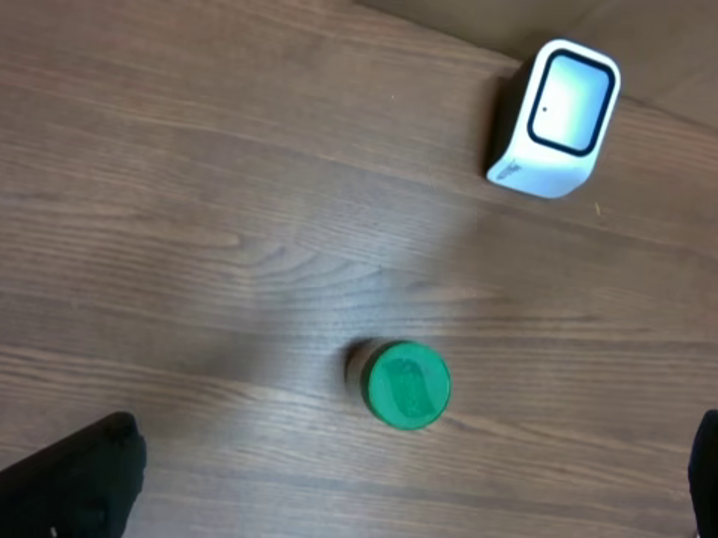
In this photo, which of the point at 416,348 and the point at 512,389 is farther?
the point at 512,389

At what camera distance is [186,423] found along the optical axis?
0.41 metres

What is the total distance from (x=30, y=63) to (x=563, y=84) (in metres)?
0.46

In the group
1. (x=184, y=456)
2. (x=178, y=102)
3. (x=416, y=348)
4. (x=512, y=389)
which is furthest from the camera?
(x=512, y=389)

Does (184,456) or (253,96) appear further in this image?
(253,96)

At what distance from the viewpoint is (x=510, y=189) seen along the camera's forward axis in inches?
19.62

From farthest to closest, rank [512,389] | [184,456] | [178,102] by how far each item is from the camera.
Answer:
[512,389] > [178,102] > [184,456]

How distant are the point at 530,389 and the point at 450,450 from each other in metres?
0.10

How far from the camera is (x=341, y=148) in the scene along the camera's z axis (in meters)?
0.46

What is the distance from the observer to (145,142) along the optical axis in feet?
1.40

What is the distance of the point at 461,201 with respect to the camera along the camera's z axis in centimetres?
48.5

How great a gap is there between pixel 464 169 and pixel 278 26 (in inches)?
8.90

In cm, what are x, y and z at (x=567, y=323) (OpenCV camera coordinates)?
(21.8, 5.7, 49.5)

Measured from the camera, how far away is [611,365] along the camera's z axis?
19.72 inches

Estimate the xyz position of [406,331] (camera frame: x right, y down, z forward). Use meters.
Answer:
(0.045, 0.059, 0.457)

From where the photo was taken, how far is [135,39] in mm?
435

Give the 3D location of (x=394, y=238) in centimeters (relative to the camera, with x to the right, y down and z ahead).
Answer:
(3.4, -2.9, 46.5)

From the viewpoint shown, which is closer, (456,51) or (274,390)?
(274,390)

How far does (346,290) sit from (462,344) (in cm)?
12.6

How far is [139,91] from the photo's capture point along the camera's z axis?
43.1 centimetres

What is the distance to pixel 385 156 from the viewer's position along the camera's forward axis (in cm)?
47.2

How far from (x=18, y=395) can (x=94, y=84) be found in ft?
0.86

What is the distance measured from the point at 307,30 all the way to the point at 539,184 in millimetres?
271
